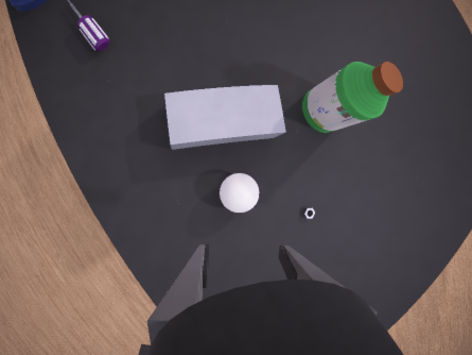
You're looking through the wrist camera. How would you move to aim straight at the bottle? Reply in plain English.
Relative to where the gripper currently aims, the bottle lies 11.2 cm to the right and 11.2 cm up.
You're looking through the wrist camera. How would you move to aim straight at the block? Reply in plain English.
Relative to where the gripper currently aims, the block lies 1.0 cm to the left and 8.8 cm up.
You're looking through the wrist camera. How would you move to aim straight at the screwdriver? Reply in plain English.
Relative to where the gripper currently aims, the screwdriver lies 17.1 cm to the left and 20.3 cm up.
